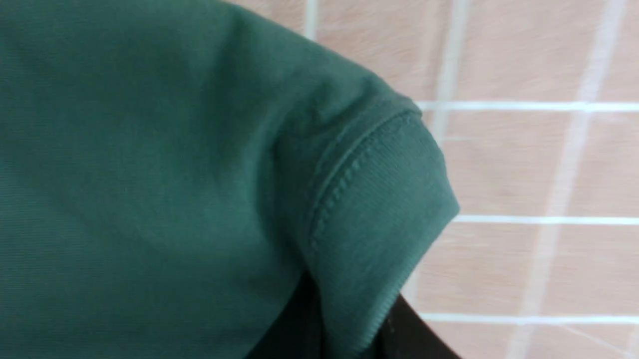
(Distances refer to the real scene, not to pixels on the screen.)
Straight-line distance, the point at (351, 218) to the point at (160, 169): 71 millimeters.
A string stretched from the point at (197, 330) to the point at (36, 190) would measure 67 millimeters.
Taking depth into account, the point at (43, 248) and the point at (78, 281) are 15 millimeters apart.
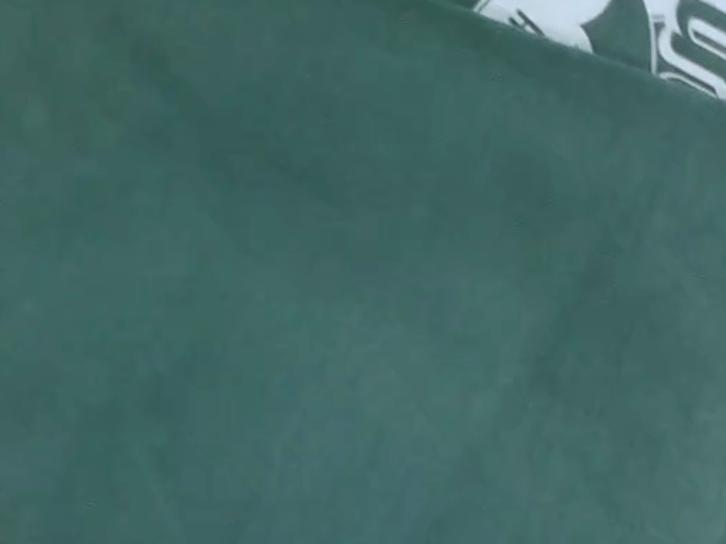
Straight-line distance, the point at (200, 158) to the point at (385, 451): 58 millimeters.
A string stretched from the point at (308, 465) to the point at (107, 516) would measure 34 millimeters.
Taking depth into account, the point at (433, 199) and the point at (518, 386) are 34 millimeters apart.
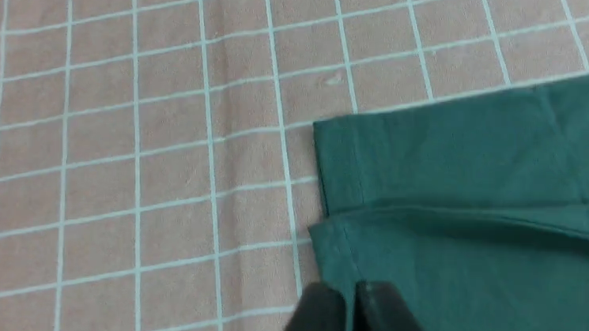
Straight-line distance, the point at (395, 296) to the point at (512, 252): 294 millimeters.
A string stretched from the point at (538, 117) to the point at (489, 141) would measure 31 millimeters.
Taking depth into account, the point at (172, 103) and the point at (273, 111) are 69 millimeters apart.
